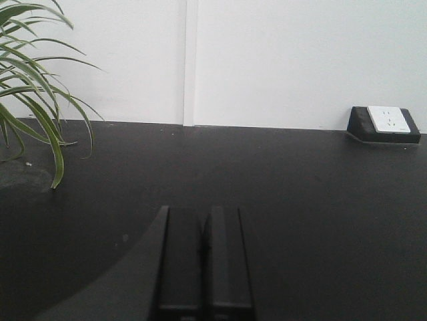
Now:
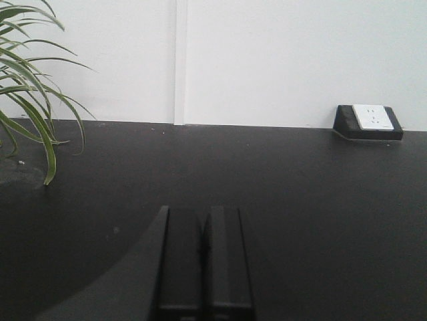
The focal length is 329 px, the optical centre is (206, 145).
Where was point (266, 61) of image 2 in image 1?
[278, 61]
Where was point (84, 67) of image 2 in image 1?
[92, 67]
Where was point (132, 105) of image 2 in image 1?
[140, 105]
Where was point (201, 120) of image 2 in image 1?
[210, 121]
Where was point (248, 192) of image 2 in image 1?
[261, 197]
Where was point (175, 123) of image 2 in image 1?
[184, 124]
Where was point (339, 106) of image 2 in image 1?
[353, 108]
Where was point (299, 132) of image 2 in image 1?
[311, 134]
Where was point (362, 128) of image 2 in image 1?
[378, 130]
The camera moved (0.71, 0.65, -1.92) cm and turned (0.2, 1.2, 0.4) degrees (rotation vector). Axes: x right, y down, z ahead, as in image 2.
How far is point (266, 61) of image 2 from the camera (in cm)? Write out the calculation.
Match in image 1: (278, 61)
Lens distortion: small
Corrected for the turn = (278, 61) rotated by (-0.2, -1.2, -0.4) degrees = (270, 62)
Parallax in x = 270 − 266 = 4 px, too small to triangulate
Depth ≈ 84.7 cm
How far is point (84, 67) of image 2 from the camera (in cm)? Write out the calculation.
Match in image 1: (92, 67)
Lens distortion: small
Corrected for the turn = (92, 67) rotated by (-0.2, -1.2, -0.4) degrees = (84, 68)
Parallax in y = 68 − 67 = 1 px, too small to triangulate
Depth ≈ 81.3 cm
